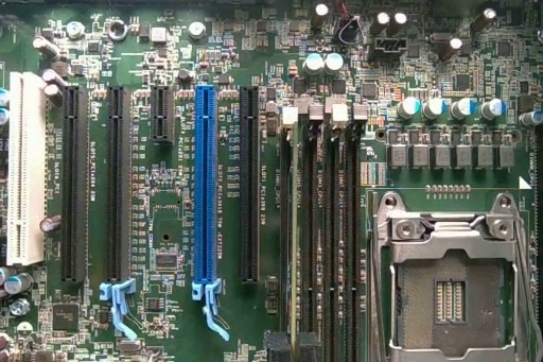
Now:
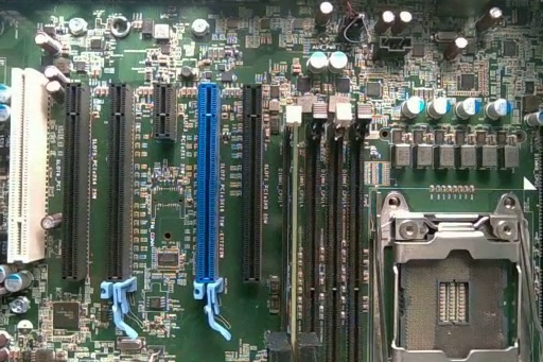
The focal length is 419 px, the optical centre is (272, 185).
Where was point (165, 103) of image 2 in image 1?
[163, 105]
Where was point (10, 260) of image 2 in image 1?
[9, 263]
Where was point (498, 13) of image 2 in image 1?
[493, 14]
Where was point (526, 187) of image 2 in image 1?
[522, 186]
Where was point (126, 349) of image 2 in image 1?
[125, 350]
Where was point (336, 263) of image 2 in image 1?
[334, 264]
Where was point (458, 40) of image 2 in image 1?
[453, 41]
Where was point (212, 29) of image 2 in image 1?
[209, 31]
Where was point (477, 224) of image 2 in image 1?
[473, 223]
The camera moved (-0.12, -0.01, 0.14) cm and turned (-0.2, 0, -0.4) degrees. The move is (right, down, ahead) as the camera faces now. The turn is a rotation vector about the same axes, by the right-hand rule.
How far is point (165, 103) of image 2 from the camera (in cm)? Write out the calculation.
Same point in image 1: (163, 105)
Lens distortion: small
Corrected for the turn = (163, 105) rotated by (0.2, 0, 0.4) degrees = (163, 103)
Shift in x = 163 - 165 = -2 px, too small to triangulate
Estimated depth ~ 19.2 cm
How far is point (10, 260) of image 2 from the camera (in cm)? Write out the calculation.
Same point in image 1: (9, 263)
Lens distortion: small
Corrected for the turn = (9, 263) rotated by (0.2, 0, 0.4) degrees = (9, 260)
Shift in x = 9 - 10 = -1 px, too small to triangulate
Estimated depth ~ 18.1 cm
